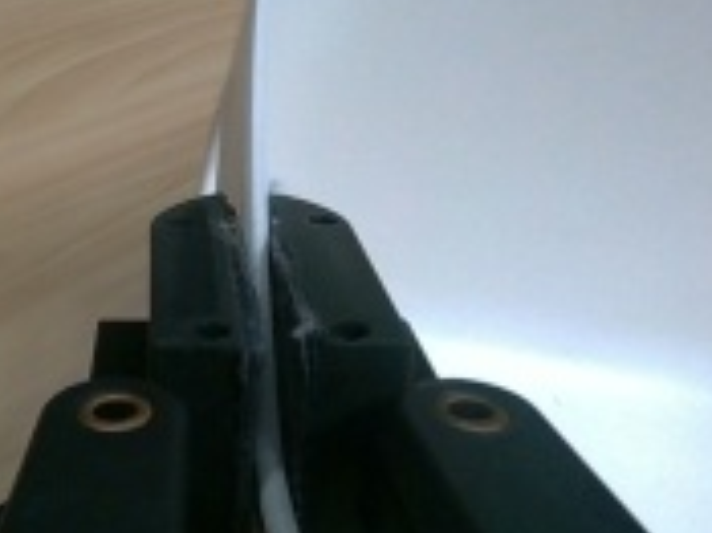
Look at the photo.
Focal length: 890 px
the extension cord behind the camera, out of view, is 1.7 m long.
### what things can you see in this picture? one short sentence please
there's a dark two-fingered gripper, a thin-edged white object between its fingers, and a surface with wood grain.

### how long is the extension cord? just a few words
it's 1.7 m long

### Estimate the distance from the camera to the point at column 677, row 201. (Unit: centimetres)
25.8 centimeters

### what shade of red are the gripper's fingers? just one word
black

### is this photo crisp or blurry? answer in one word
blurry

